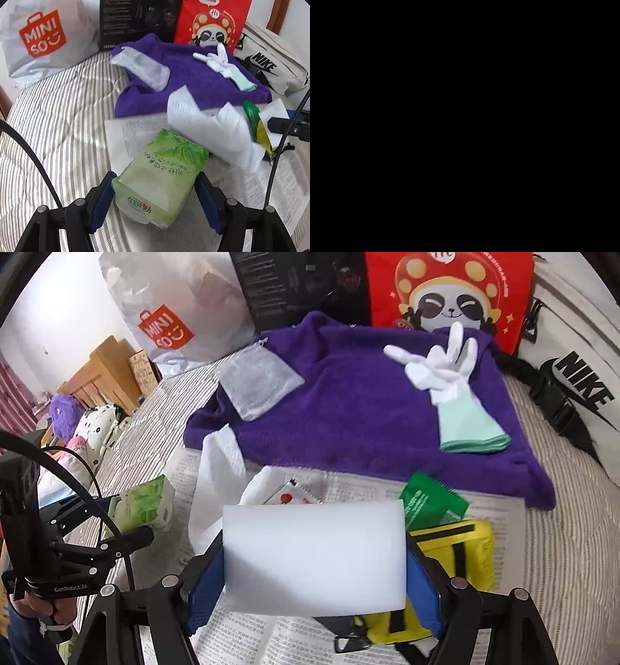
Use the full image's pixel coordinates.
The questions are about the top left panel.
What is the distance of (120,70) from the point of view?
0.910 feet

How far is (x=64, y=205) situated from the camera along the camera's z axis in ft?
0.38

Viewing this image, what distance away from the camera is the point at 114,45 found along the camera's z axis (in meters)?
0.33

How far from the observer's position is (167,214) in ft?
0.25

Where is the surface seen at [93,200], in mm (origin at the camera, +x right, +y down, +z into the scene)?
(-38, 45, 71)

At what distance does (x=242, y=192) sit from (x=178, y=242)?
10.5 cm

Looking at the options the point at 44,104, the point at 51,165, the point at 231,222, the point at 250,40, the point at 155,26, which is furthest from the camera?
the point at 250,40

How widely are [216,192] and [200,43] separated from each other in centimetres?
42.1

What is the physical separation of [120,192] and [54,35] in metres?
0.29

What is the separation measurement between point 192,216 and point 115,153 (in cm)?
11.3

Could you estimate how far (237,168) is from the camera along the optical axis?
0.17 meters

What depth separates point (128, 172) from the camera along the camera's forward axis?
93mm

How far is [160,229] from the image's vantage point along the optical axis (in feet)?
0.37

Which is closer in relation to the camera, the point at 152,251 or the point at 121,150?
the point at 152,251

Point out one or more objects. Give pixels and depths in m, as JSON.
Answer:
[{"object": "striped bedspread", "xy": [50, 125], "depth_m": 0.177}, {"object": "green tissue pack", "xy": [161, 180], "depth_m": 0.091}]

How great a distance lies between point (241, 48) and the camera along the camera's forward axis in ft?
1.24

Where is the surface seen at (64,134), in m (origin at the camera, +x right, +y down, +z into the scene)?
(-0.129, 0.009, 0.171)

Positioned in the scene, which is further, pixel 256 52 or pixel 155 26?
pixel 256 52
